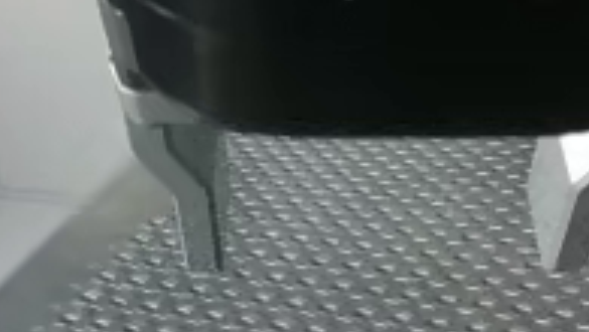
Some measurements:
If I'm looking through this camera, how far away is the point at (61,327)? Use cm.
51.1 cm
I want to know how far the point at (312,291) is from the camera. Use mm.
511 mm
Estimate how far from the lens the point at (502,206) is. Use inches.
22.1 in
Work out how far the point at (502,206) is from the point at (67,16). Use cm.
125.8 cm
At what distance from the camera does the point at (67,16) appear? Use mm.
1665 mm
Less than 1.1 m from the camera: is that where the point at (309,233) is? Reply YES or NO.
YES
